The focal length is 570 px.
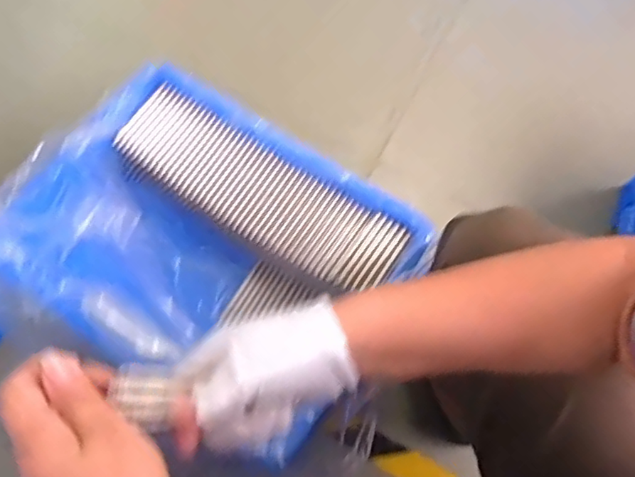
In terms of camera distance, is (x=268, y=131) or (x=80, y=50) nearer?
(x=268, y=131)

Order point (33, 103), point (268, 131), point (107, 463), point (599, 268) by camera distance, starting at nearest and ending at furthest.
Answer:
1. point (107, 463)
2. point (599, 268)
3. point (268, 131)
4. point (33, 103)

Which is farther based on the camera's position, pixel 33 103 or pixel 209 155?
pixel 33 103

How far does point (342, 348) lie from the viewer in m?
0.347

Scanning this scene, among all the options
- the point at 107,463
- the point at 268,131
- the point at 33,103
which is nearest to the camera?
the point at 107,463

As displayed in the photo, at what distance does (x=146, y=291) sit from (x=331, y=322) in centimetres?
39.1

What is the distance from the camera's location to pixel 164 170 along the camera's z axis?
2.222ft

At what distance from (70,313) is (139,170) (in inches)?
7.64

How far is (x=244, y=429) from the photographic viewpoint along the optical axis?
361 millimetres

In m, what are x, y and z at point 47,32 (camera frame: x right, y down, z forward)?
(-0.705, -0.540, 1.478)

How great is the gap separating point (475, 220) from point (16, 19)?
143.3cm

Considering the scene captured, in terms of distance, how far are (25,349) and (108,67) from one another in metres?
1.113

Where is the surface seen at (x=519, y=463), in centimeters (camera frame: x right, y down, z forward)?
(16.3, 18.2, 45.9)

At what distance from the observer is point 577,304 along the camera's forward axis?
36.5 cm

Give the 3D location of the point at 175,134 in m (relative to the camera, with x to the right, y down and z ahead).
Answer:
(-0.174, -0.128, 0.693)

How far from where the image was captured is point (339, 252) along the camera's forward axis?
639 millimetres

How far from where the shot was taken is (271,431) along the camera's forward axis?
36.6 centimetres

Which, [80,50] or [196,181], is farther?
[80,50]

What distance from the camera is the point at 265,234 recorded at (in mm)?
642

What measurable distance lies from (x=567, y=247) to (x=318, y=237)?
31.7 cm

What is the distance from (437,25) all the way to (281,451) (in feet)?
3.126

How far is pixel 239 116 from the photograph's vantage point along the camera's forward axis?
67.6 centimetres

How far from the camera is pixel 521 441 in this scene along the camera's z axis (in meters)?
0.460
